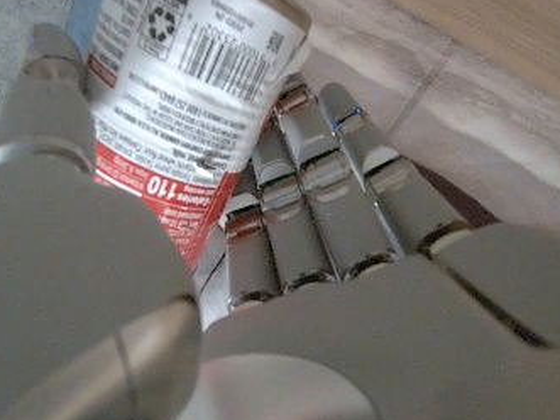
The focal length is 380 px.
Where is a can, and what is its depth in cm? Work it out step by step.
Pixel: (186, 61)
Edge pixels: (89, 42), (257, 134)
Apparent span = √((257 − 89)² + (134 − 42)²) = 192 px
Actual span ≈ 5.1 cm
Depth = focal length × actual span ÷ apparent span = 380 × 5.1 ÷ 192 = 10.1 cm
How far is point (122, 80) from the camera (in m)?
0.10
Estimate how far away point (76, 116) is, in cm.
8.0
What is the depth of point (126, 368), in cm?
4.3
